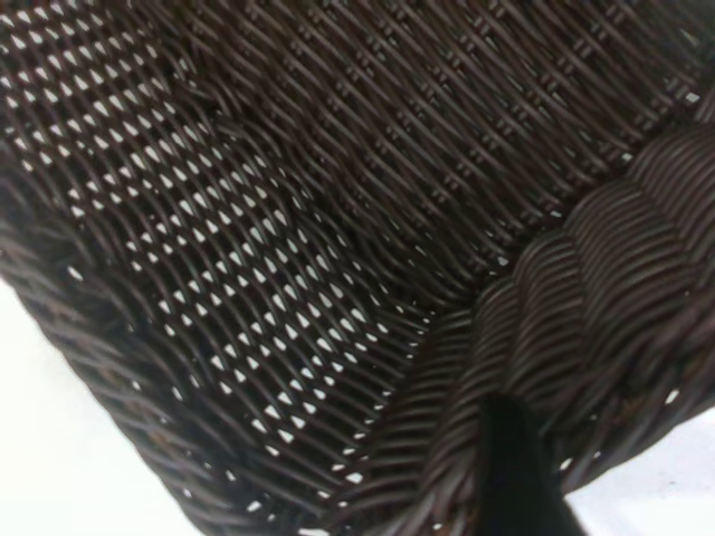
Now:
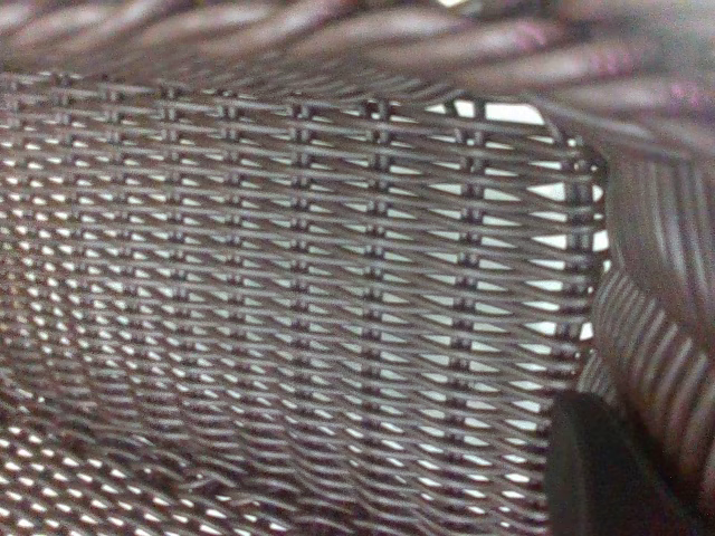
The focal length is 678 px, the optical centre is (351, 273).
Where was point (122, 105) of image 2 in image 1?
out of view
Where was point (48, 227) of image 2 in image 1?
out of view
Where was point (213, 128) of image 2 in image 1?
out of view
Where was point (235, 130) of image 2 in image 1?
out of view
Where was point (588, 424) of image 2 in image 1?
on the gripper
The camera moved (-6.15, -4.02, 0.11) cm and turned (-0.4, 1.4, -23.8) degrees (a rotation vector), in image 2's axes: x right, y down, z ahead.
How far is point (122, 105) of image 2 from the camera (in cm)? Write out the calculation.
In image 1: out of view, so can't triangulate
Estimated depth ≈ 21.2 cm
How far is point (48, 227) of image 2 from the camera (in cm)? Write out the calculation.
In image 1: out of view, so can't triangulate
Estimated depth ≈ 23.3 cm
